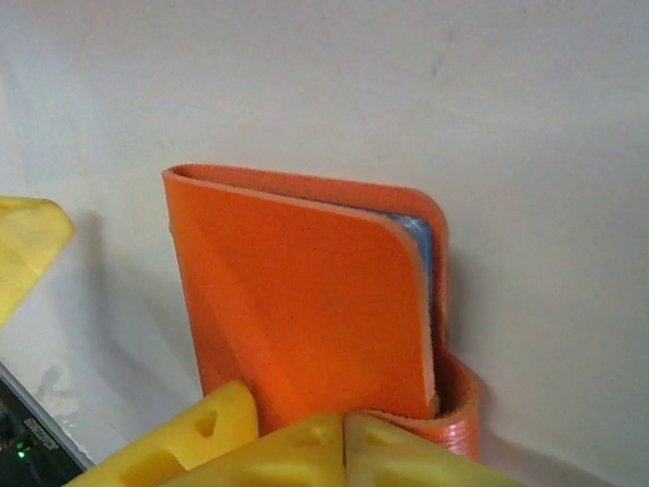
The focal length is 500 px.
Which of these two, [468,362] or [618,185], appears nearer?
[618,185]

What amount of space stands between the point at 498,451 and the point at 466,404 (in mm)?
14

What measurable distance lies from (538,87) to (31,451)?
0.396 metres

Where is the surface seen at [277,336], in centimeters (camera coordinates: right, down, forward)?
(-1.0, 2.0, 10.5)

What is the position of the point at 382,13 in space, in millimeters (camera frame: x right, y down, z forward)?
(9, -37, 81)

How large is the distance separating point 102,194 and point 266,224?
0.325ft

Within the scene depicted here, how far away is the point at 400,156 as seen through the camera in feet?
0.284

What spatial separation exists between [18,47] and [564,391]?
203 mm

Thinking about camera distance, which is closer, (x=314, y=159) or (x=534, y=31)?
(x=534, y=31)

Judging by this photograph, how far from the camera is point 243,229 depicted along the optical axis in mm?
103

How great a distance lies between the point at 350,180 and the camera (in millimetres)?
96

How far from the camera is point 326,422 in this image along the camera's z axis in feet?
0.278

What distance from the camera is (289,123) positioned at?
0.336ft

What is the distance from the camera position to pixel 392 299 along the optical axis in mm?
82

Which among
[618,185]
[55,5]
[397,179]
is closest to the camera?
[618,185]

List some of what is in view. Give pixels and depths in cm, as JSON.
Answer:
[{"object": "orange-red card holder", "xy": [302, 297], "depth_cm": 9.6}]

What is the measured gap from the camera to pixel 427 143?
0.082 metres

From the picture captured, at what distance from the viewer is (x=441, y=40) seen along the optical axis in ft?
0.248
